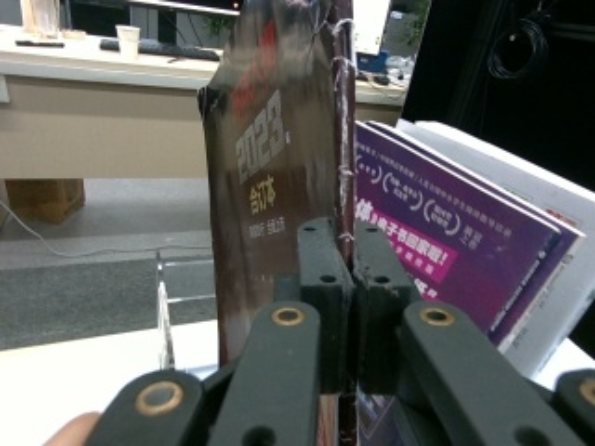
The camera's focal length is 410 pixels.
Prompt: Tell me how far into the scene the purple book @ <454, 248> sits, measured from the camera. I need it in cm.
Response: 24.2

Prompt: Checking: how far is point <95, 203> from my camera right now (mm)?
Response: 1973

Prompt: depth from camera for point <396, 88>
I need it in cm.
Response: 171.8

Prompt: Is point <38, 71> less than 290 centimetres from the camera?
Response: yes

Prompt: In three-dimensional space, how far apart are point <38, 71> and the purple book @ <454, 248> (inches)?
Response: 55.1

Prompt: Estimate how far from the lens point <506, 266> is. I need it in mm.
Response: 215

